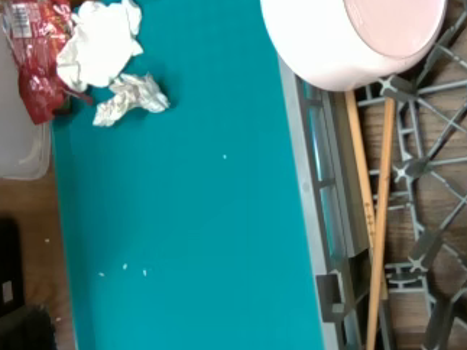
lateral and vertical gripper move to the teal tray located at (198,336): Left: 7.5 centimeters, down: 26.8 centimeters
lens-to-teal tray located at (198,336) distance: 44.5 centimeters
